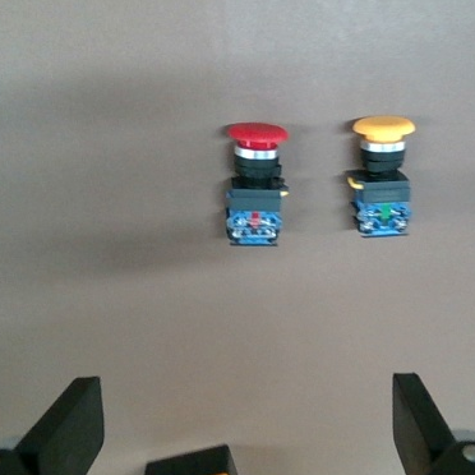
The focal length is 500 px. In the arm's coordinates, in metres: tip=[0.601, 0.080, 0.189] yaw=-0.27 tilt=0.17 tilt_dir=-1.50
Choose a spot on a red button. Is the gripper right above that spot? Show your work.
Red button: at (256, 184)
Going straight down, the gripper lands at: (245, 224)
Gap right in the image ~ 0.008 m
Gap up in the image ~ 0.026 m
Image right, in the arm's axes = (cos(yaw), sin(yaw)) = (cos(-0.27), sin(-0.27)) = (0.964, -0.267)
Image up, in the arm's axes = (-sin(yaw), cos(yaw)) = (0.267, 0.964)
Move = gap right * image right + gap up * image up = 0.008 * (0.964, -0.267) + 0.026 * (0.267, 0.964) = (0.015, 0.023) m
Goal = tip + move = (0.601, 0.080) + (0.015, 0.023) = (0.616, 0.103) m
Length of the move = sqrt(0.015**2 + 0.023**2) = 0.027 m
Lined up (within 0.02 m)? 0.027 >= 0.02, so no
